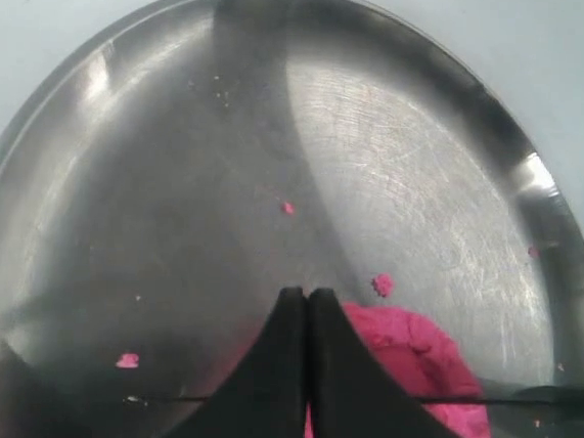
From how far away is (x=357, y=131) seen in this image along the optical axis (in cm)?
20.6

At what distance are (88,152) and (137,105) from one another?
0.022m

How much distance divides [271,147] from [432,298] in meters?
0.088

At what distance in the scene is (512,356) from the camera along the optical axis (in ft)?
0.715

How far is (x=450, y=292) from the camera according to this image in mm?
210

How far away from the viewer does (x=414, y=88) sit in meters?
0.227

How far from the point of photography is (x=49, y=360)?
0.132 m

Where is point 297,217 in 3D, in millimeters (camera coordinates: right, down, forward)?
(2, -1, 181)

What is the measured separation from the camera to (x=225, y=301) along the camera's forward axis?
0.524 ft

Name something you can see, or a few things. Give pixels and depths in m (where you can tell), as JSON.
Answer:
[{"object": "dough", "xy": [427, 352]}, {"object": "plate", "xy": [386, 154], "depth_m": 0.211}]

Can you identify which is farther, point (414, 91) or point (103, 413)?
point (414, 91)

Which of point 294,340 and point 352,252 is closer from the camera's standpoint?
point 294,340

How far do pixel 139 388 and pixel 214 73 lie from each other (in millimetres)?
105

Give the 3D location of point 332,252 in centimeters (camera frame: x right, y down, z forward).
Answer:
(1.5, 1.2, 18.5)

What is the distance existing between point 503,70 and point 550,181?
0.231 feet

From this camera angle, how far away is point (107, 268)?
144 millimetres

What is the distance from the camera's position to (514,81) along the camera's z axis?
0.908 feet

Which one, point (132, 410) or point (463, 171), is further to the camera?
point (463, 171)
